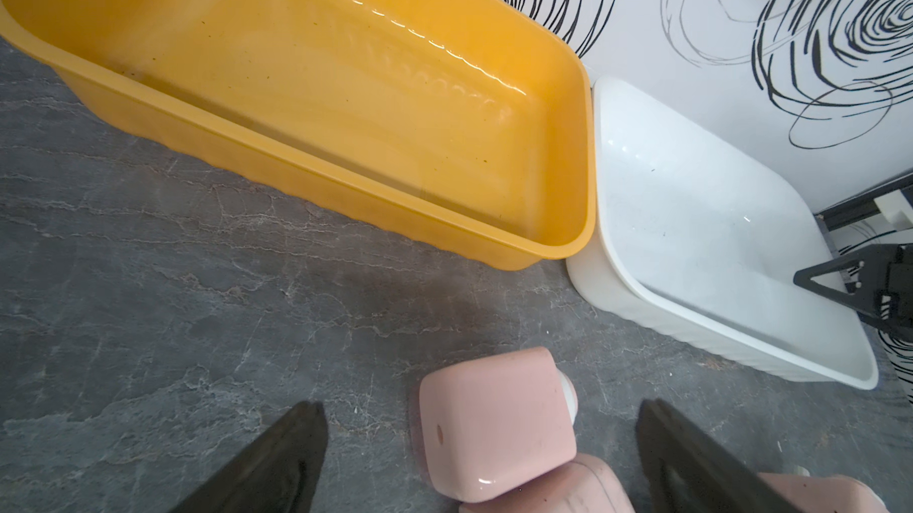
(1) Starting from the current fingertip position, how should the arm move in the gripper frame to reach the pink pencil sharpener @ [490, 433]?
(A) 0.5 cm right / 6.1 cm down / 3.3 cm forward
(B) 0.5 cm right / 6.1 cm up / 3.3 cm forward
Solution: (A) 0.5 cm right / 6.1 cm down / 3.3 cm forward
(2) How far across, left or right, is the glossy yellow plastic tray @ [324, 75] from the jaws?
(A) 13.3 cm left
(B) 13.3 cm right
Solution: (A) 13.3 cm left
(3) Give the straight-line distance between the white plastic tray @ [678, 210] and the tool tip.
(A) 445.7 cm
(B) 204.0 cm
(C) 42.7 cm
(D) 93.4 cm
Solution: (C) 42.7 cm
